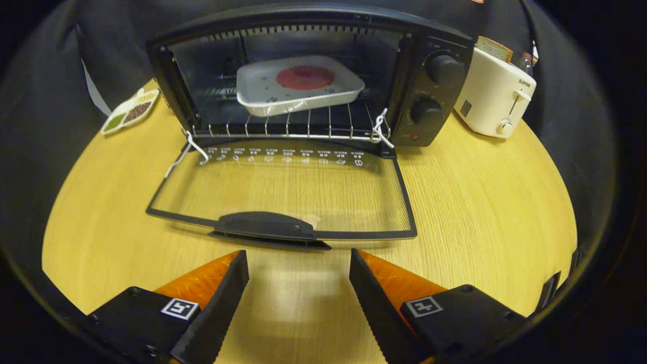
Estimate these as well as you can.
How far is the toaster oven door seen at column 283, row 193 located from the small divided dish seen at column 130, row 111? Answer: Roughly 17.8 inches.
Please tell me the depth of the small divided dish seen at column 130, row 111 as seen from the camera. Answer: Roughly 12.0 inches.
Find which of the toaster oven door seen at column 283, row 193 and the spot at column 292, row 244 lies farther from the camera. Answer: The toaster oven door seen at column 283, row 193.
closer one? the spot at column 191, row 304 / the spot at column 364, row 228 Answer: The spot at column 191, row 304.
the spot at column 184, row 87 vs the spot at column 442, row 151, which is further away Answer: The spot at column 442, row 151.
Can you tell how far the spot at column 218, row 178 is from the camera? Answer: Roughly 8.9 inches.
How far away does the spot at column 212, row 200 sit from the point where this was shot? Answer: Roughly 8.1 inches.
